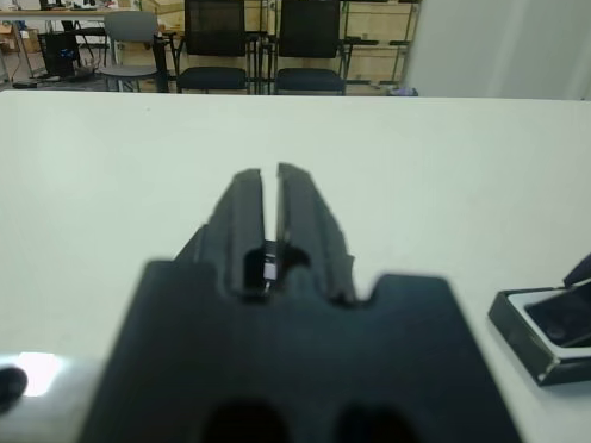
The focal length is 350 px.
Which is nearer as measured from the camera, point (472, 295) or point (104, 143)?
point (472, 295)

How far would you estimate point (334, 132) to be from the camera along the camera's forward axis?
502 mm

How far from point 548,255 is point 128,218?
362mm

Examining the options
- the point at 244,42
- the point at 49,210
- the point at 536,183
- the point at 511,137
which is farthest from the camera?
the point at 244,42

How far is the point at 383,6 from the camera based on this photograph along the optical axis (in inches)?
108.02

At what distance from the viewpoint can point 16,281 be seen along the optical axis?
0.796 feet

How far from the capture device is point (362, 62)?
299.4 centimetres

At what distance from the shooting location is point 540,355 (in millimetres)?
195

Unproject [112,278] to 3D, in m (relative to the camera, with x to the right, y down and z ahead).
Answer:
(-0.133, 0.041, 0.251)

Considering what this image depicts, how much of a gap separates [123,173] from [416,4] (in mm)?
3118

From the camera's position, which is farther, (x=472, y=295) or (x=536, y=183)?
(x=536, y=183)

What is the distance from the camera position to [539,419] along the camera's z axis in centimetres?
18.2

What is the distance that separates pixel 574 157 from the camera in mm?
466

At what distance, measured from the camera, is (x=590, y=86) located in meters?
2.205

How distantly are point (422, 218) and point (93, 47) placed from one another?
4370mm

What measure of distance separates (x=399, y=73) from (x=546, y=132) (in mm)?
2798

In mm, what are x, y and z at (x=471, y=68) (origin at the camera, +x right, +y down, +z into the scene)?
(1281, -1120, 2575)

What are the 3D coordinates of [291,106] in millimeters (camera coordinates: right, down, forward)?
(-7, -197, 592)

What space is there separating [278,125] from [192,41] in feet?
8.229

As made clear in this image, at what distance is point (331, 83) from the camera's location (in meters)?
2.602

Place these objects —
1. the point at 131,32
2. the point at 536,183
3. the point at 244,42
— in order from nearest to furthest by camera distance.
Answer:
the point at 536,183 < the point at 131,32 < the point at 244,42

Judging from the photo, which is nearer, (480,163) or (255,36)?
(480,163)

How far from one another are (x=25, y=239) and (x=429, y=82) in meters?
3.099
